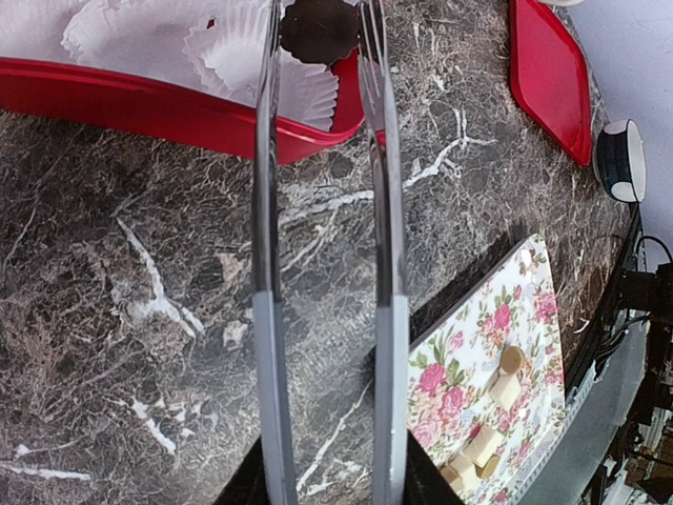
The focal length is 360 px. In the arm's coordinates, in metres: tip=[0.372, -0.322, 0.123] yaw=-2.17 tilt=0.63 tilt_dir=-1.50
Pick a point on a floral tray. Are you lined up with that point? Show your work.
Floral tray: at (510, 307)
Spot straight below the gripper: (237, 349)
Offset right in the image ≈ 0.239 m
Offset up in the image ≈ -0.008 m (measured in the arm's xy plane; from this camera angle, the point appears above the landing spot)
Image right, in the arm's axes = (cos(yaw), sin(yaw)) = (cos(-2.17), sin(-2.17)) = (-0.564, -0.826)
Image up, in the arm's axes = (-sin(yaw), cos(yaw)) = (0.826, -0.564)
Move = offset right × image right + offset up × image up = 0.239 × (-0.564, -0.826) + (-0.008) × (0.826, -0.564) = (-0.141, -0.193) m
Goal = tip + move = (0.372, -0.322) + (-0.141, -0.193) = (0.231, -0.515) m
Length of the move = √((-0.141)² + (-0.193)²) = 0.239 m
Lined up (within 0.02 m)? 0.239 ≥ 0.02, so no
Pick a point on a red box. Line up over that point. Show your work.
Red box: at (97, 97)
Spot straight below the gripper: (237, 349)
Offset right in the image ≈ -0.066 m
Offset up in the image ≈ 0.115 m
Image right, in the arm's axes = (cos(yaw), sin(yaw)) = (cos(-2.17), sin(-2.17)) = (-0.564, -0.826)
Image up, in the arm's axes = (-sin(yaw), cos(yaw)) = (0.826, -0.564)
Move = offset right × image right + offset up × image up = -0.066 × (-0.564, -0.826) + 0.115 × (0.826, -0.564) = (0.132, -0.010) m
Goal = tip + move = (0.372, -0.322) + (0.132, -0.010) = (0.504, -0.332) m
Length of the move = √(0.132² + (-0.010)²) = 0.132 m
Lined up to begin with (within 0.02 m)? 0.132 ≥ 0.02, so no
